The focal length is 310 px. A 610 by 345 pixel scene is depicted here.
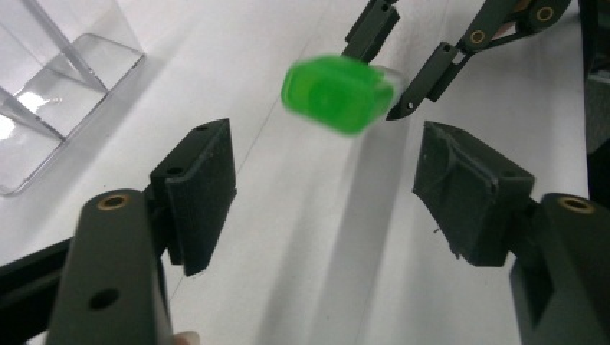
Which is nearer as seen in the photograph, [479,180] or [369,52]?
[479,180]

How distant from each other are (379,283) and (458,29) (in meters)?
0.213

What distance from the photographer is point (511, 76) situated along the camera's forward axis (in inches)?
9.01

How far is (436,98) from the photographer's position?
0.142m

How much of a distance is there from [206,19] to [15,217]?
0.186 metres

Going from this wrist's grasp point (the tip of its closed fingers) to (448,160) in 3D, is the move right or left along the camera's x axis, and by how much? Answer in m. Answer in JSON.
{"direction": "right", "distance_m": 0.038}

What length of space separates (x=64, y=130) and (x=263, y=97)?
0.416 feet

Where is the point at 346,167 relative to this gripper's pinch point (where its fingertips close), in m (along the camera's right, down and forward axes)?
(0.020, 0.001, 0.083)

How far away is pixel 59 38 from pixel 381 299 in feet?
0.725

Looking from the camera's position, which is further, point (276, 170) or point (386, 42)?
point (386, 42)

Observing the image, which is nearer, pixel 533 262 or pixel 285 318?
pixel 533 262

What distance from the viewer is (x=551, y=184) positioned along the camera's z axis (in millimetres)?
189

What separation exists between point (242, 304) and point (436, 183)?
11.1 centimetres

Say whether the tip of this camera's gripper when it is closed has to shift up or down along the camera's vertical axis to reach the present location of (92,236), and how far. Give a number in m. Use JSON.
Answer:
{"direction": "down", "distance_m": 0.018}

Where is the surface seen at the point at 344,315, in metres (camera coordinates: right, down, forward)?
(0.019, 0.071, 0.154)

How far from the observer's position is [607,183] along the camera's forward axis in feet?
0.627

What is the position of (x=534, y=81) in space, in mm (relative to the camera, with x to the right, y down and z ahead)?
(169, -67, 228)

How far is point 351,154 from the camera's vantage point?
195 millimetres

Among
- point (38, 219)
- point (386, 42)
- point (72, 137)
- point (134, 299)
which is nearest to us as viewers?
point (134, 299)

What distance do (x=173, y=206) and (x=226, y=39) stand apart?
199 millimetres

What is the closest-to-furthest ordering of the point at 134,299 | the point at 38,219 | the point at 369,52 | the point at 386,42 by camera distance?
the point at 134,299, the point at 369,52, the point at 38,219, the point at 386,42

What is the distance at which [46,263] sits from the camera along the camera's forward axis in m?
0.064

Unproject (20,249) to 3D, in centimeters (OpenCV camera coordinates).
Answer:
(-15.1, 4.1, 16.5)

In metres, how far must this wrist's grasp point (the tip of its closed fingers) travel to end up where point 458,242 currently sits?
0.050

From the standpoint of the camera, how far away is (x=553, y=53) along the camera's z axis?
0.241 meters

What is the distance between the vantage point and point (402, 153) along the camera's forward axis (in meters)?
0.196

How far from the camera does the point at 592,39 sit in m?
0.249
